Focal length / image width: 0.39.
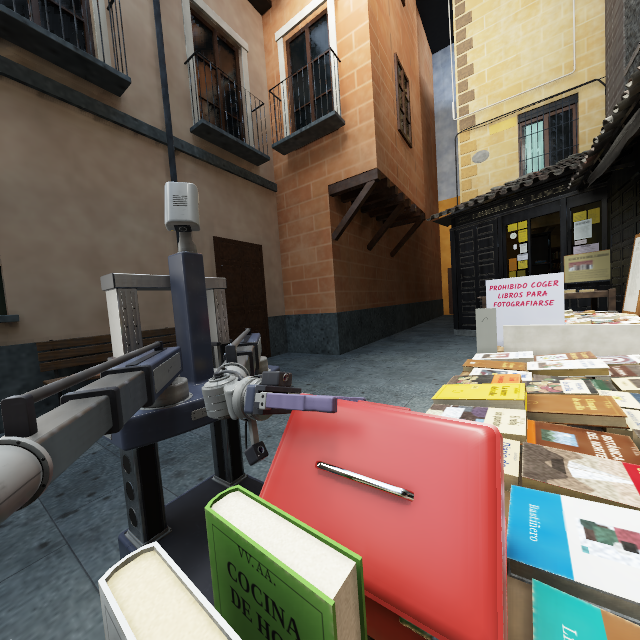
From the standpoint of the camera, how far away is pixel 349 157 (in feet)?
15.972

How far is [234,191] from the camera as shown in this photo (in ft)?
16.456

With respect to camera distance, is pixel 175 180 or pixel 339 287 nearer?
pixel 175 180

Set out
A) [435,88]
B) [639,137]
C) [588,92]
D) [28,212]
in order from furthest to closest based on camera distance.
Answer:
1. [435,88]
2. [588,92]
3. [639,137]
4. [28,212]

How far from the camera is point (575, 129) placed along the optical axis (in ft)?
19.793

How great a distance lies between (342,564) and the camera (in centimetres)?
15.8

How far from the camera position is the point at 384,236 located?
7549mm

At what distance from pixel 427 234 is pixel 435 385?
1032.2 centimetres

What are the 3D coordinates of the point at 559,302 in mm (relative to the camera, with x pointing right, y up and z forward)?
(1188, 87, 1335)

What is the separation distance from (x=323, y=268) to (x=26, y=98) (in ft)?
14.019

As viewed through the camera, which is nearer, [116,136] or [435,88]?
[116,136]

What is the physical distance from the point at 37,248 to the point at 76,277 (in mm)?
416

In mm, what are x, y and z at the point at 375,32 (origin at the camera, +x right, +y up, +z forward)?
(968, 5014, 4696)

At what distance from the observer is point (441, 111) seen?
1350.9cm

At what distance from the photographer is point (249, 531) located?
0.610ft

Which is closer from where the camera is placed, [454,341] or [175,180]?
[175,180]

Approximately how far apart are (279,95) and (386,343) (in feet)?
19.111

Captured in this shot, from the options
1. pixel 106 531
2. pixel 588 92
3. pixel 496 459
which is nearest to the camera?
pixel 496 459

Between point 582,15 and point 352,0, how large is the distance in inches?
208.06

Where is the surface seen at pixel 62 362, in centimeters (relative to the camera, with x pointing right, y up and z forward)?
(-280.9, -46.4, 293.7)

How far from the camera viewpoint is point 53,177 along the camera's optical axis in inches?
118.04

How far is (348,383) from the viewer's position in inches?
135.87

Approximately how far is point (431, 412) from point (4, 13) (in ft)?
15.758
